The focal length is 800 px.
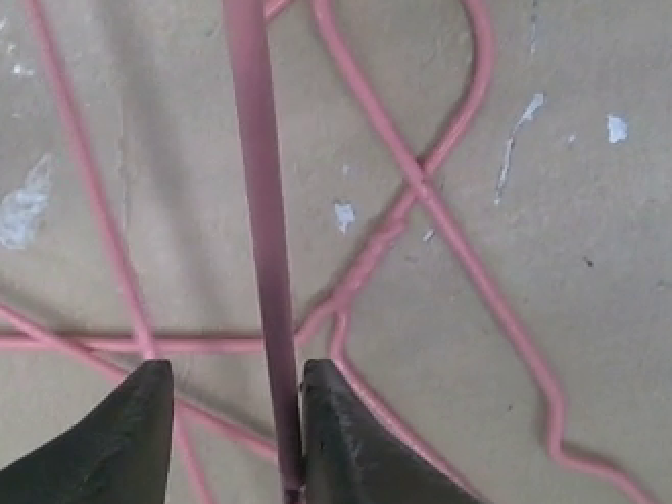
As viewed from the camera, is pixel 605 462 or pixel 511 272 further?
pixel 605 462

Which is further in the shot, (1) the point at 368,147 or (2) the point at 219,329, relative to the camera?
(2) the point at 219,329

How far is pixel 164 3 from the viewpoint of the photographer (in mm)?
188

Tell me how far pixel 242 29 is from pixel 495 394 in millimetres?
125

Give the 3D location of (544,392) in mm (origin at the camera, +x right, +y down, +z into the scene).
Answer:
(59, 40, 233)

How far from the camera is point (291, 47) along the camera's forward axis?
0.19 m

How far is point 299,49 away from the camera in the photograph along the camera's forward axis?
0.19m

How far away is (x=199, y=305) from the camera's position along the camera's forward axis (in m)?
0.22

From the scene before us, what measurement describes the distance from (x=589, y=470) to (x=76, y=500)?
0.19 metres

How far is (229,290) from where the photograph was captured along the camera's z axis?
0.718 ft

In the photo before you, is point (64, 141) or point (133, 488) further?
point (64, 141)

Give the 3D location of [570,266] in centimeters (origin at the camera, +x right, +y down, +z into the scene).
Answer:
(6.3, 0.4, 21.8)

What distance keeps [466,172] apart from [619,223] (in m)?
0.04

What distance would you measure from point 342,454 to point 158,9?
131 millimetres

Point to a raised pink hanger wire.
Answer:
[254, 107]

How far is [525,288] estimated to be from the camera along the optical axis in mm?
220

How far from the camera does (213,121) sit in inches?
7.86

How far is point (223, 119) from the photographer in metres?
0.20
